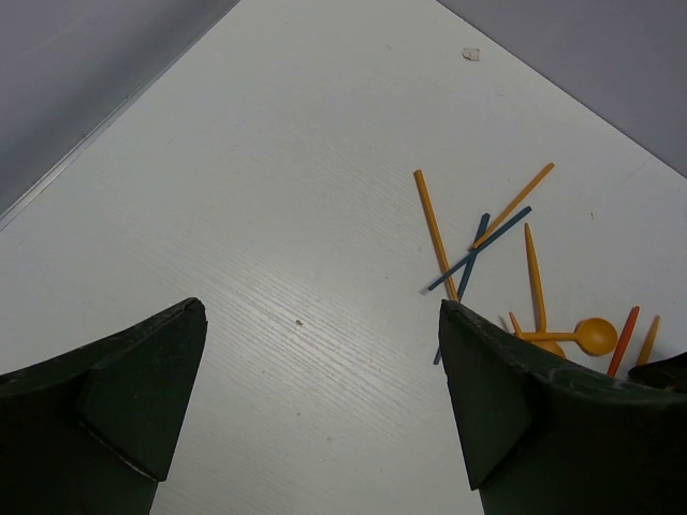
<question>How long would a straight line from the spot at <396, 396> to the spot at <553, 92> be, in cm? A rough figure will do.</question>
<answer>49 cm.</answer>
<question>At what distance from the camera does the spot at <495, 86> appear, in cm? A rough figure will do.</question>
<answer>56 cm.</answer>
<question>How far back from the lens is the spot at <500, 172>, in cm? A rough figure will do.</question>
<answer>51 cm.</answer>
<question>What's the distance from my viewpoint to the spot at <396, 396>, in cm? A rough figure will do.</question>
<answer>39 cm.</answer>
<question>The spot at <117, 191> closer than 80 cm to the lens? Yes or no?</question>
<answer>Yes.</answer>
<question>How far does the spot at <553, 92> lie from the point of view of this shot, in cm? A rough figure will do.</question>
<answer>59 cm.</answer>
